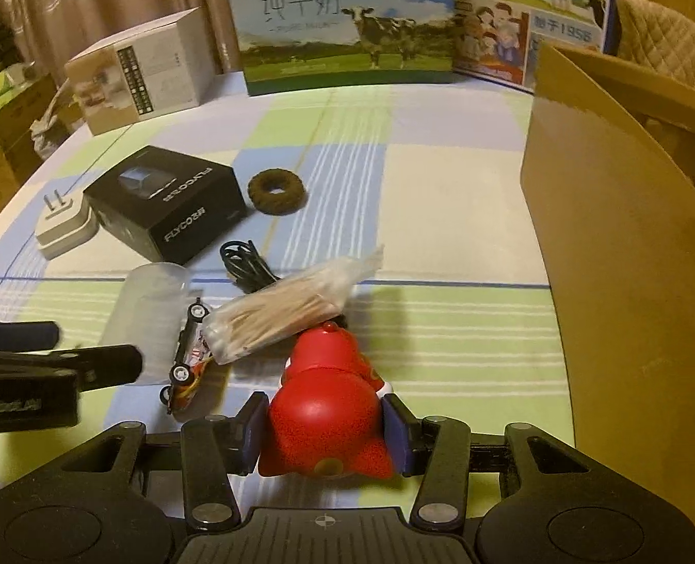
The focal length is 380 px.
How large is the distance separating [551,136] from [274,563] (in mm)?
258

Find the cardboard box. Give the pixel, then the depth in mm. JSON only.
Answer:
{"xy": [635, 262], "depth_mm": 117}

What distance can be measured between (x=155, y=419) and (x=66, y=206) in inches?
9.31

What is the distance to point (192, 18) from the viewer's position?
0.42 metres

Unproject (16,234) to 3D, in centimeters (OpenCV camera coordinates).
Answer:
(-37.7, -6.4, 32.1)

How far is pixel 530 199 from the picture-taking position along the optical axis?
0.27 meters

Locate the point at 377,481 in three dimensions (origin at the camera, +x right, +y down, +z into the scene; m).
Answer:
(0.014, 0.089, 0.156)

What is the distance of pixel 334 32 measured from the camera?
405 mm

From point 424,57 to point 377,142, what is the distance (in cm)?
18.8

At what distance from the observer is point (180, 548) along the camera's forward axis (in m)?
0.04

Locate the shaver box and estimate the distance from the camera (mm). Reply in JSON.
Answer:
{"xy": [166, 200], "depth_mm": 240}

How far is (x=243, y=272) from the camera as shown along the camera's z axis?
228 millimetres

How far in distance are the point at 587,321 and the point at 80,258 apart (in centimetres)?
37.1

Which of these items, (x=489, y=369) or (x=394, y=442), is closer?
(x=394, y=442)

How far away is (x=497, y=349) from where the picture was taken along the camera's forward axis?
0.654 ft

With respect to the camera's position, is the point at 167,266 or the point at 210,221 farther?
the point at 210,221

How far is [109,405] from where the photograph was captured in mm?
187

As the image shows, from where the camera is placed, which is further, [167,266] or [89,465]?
[167,266]

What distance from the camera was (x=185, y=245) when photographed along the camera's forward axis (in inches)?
9.82
